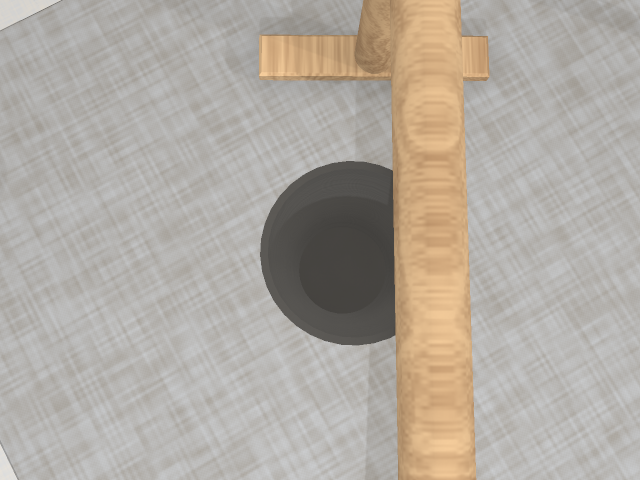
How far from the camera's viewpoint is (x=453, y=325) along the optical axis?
0.743ft

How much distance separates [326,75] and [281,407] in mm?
227

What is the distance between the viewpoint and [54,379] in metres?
0.430

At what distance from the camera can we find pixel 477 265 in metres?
0.445

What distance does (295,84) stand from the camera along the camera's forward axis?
0.460 meters

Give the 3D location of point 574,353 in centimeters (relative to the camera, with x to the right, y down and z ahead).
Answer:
(17.1, 7.6, 43.8)

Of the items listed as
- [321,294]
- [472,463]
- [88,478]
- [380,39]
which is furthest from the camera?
[88,478]

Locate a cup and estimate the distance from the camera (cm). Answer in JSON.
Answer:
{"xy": [334, 253], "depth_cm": 33.4}

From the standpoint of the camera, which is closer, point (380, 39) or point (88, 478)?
point (380, 39)

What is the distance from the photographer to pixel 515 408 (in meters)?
0.433

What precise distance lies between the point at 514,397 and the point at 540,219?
0.122 metres

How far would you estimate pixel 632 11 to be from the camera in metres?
0.472

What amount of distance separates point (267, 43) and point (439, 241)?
10.70 inches

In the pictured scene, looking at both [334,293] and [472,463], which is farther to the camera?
[334,293]

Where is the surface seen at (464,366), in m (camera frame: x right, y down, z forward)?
(0.050, 0.044, 0.227)

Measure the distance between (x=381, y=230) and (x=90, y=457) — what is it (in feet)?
0.838

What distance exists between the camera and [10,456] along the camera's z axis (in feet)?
1.389

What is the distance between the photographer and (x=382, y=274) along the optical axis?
33.3cm
